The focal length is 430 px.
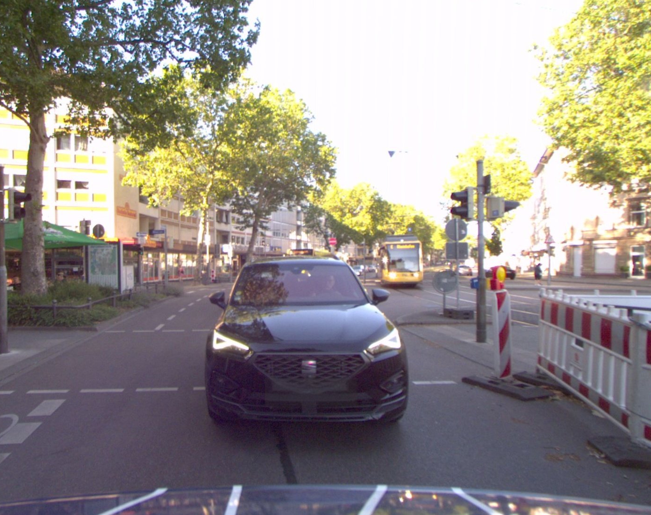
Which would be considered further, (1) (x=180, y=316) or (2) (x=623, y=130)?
(2) (x=623, y=130)

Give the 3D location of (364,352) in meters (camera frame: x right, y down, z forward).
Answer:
(0.27, 0.76, 3.54)

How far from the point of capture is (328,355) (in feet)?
11.2

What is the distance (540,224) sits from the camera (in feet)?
247

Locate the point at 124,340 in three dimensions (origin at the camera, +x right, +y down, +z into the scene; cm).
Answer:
(-458, 186, 888)

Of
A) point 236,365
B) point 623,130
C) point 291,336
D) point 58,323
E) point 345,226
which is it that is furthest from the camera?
point 345,226

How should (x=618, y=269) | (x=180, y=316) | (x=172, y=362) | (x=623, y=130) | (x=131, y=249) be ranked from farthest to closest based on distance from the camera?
(x=618, y=269) → (x=131, y=249) → (x=623, y=130) → (x=180, y=316) → (x=172, y=362)

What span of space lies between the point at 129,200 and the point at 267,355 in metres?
33.2

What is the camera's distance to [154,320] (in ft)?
38.3

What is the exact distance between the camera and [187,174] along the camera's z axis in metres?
26.8

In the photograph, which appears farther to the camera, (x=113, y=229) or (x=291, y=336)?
(x=113, y=229)

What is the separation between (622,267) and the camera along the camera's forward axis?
4592 centimetres

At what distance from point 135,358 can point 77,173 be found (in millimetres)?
27106

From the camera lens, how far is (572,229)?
1947 inches

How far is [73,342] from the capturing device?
27.3 feet

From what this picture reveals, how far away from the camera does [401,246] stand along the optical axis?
94.9 ft

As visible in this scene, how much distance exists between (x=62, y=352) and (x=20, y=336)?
2.41 metres

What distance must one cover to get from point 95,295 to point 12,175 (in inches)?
868

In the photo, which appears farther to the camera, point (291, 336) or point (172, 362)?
point (172, 362)

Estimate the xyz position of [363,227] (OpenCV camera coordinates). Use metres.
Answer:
(5.37, -4.87, 73.76)

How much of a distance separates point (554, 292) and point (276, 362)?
24381mm

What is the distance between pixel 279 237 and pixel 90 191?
1783 inches

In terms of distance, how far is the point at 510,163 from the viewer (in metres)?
56.1
